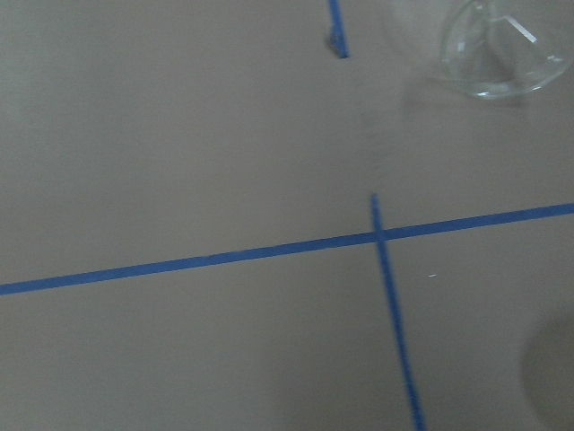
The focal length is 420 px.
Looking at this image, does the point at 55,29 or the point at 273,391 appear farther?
the point at 55,29

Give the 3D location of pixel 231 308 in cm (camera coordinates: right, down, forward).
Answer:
(-5.3, 8.6, 39.7)

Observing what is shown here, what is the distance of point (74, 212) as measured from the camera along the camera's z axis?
0.410m

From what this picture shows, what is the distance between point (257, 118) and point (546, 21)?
0.296 metres

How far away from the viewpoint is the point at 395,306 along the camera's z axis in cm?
38.8

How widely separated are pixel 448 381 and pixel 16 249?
43.2 centimetres

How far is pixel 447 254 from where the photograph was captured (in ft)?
1.278

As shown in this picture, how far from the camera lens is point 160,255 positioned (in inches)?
15.87

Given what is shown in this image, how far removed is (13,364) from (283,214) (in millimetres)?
299

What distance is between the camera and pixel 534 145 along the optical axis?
0.394m

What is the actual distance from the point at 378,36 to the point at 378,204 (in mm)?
166

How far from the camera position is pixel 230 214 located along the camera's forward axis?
403mm

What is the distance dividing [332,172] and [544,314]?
0.770 feet

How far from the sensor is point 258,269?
398mm

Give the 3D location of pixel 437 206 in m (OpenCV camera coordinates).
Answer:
(0.141, -0.011, 0.393)

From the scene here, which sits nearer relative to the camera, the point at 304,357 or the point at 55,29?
the point at 304,357

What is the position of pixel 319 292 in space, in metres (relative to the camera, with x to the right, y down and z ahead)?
(0.030, 0.070, 0.393)

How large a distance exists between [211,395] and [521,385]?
285mm

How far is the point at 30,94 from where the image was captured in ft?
1.378

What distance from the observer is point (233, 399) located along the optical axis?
39.0 cm

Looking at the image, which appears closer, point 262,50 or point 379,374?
point 379,374
